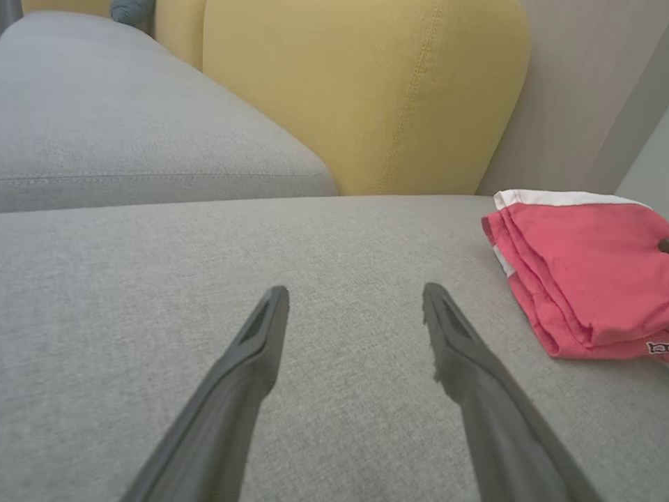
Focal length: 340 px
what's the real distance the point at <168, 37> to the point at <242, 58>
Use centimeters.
92.8 centimeters
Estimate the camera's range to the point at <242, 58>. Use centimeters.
99.4 centimeters
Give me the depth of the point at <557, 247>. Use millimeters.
253 millimeters
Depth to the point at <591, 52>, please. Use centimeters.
55.9 centimeters
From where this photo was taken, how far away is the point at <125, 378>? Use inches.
5.6 inches
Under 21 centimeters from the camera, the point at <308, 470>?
yes
